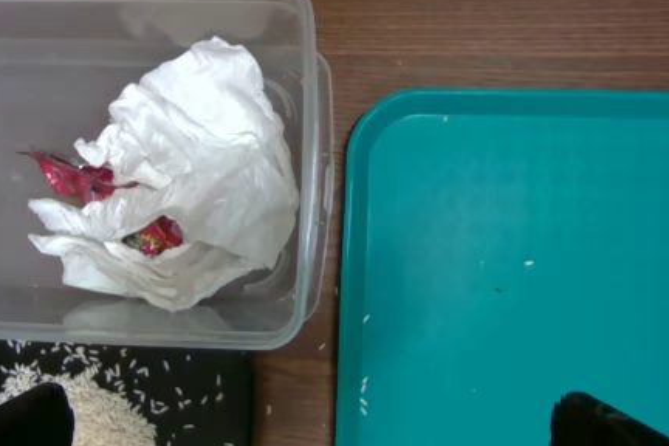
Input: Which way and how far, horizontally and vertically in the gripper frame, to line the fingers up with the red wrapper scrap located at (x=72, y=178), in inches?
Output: left: 6.0, then down: 1.4
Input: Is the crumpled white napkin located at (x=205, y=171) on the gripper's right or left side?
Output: left
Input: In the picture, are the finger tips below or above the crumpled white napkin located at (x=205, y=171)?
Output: below
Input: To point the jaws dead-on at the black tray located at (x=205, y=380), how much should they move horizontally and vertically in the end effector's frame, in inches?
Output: left: 2.9, then down: 6.7
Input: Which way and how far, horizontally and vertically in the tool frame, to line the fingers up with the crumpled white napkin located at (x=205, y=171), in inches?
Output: left: 2.7, then down: 1.3
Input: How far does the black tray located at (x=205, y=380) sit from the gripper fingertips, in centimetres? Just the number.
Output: 27.1
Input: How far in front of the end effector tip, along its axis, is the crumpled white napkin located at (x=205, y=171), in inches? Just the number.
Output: 9.2
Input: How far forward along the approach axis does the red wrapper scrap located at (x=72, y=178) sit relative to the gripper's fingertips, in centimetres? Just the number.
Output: 22.8
